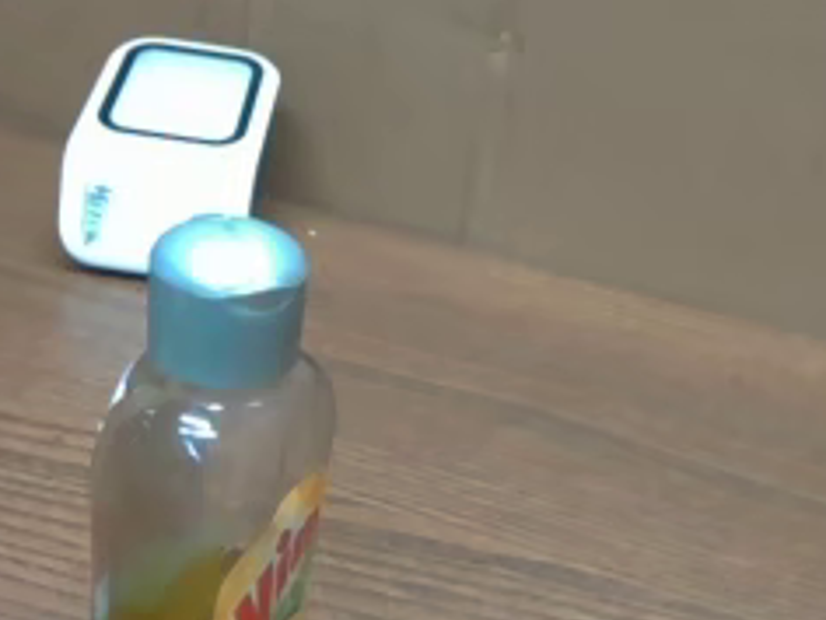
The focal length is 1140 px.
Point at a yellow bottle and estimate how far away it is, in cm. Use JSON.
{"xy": [225, 415], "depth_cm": 22.3}
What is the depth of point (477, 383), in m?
0.523
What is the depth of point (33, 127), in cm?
71.5
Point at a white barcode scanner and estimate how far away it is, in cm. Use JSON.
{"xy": [169, 134], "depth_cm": 55.2}
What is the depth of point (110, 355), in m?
0.488
